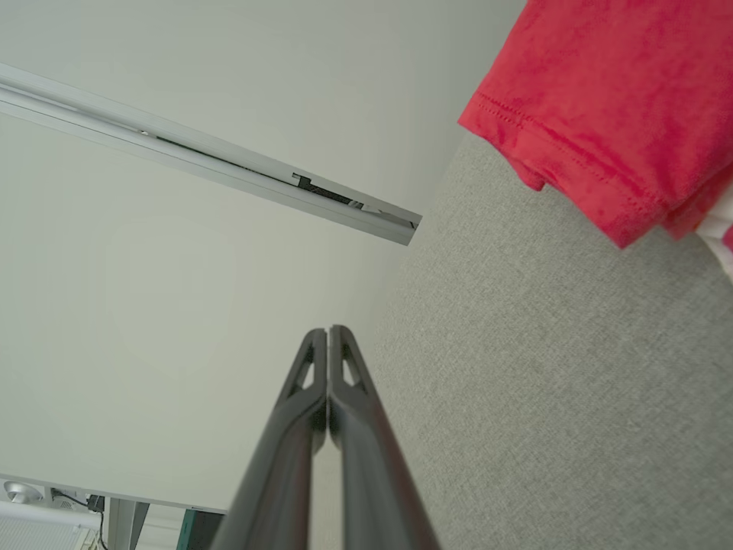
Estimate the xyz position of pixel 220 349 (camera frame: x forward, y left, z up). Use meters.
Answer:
(0.747, 0.302, -0.155)

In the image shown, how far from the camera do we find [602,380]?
16.8 cm

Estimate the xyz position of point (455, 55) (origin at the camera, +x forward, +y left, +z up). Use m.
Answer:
(0.585, -0.134, 0.334)

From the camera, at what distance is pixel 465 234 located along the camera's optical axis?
31.7cm

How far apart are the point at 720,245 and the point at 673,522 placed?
9.5 centimetres

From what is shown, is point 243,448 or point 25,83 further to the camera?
point 243,448

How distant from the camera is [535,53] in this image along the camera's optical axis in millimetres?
173

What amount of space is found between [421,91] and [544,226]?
17.91 inches

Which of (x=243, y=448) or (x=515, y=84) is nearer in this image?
(x=515, y=84)

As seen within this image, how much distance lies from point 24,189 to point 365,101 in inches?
21.55

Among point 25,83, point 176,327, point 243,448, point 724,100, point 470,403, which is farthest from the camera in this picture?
point 243,448

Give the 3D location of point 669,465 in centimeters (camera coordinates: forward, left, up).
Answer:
(13.6, -10.3, -6.5)

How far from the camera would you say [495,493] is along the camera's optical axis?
0.658 ft

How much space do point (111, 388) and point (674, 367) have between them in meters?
0.907

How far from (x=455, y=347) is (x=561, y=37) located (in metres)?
0.189

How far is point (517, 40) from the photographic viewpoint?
0.180 metres

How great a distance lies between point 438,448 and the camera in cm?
25.5

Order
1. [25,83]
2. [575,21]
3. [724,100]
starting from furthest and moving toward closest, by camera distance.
1. [25,83]
2. [575,21]
3. [724,100]

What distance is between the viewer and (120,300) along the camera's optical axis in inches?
25.64

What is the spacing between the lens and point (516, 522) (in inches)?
7.23

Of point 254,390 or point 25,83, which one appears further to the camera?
point 254,390

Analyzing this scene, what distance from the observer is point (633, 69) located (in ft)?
0.471

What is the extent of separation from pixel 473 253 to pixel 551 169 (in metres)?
0.137
